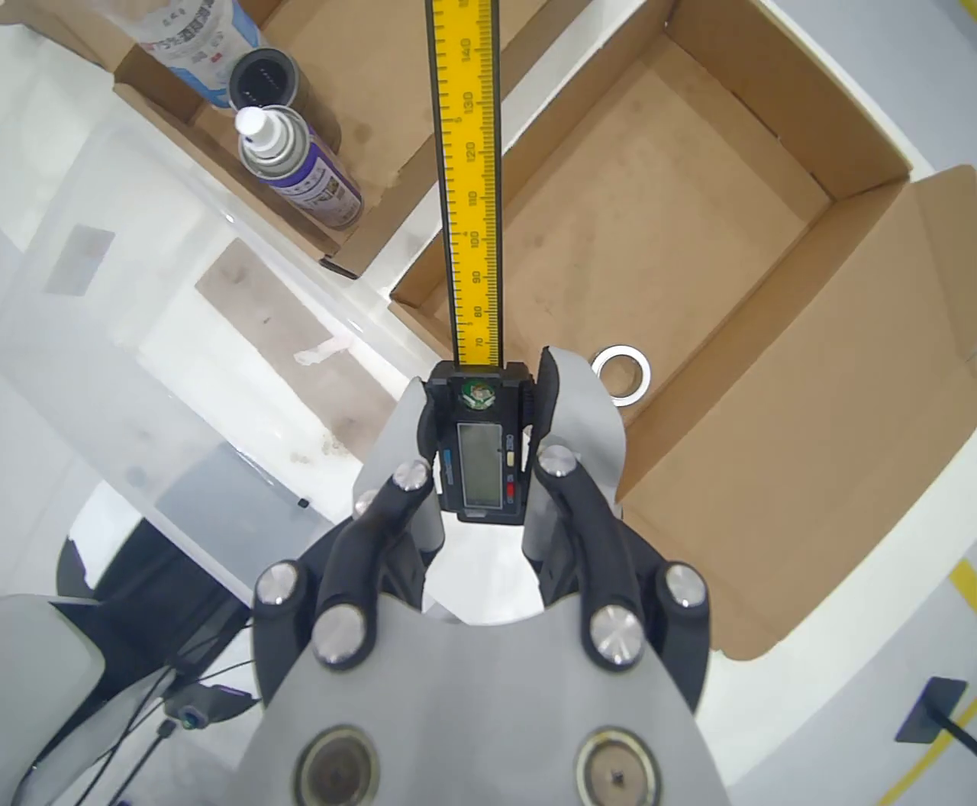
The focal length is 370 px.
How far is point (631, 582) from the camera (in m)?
0.065
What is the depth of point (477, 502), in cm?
13.2
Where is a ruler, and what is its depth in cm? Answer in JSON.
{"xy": [462, 29], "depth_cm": 7.9}
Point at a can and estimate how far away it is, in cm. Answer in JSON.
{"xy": [307, 175], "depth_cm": 21.6}
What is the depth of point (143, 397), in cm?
29.9
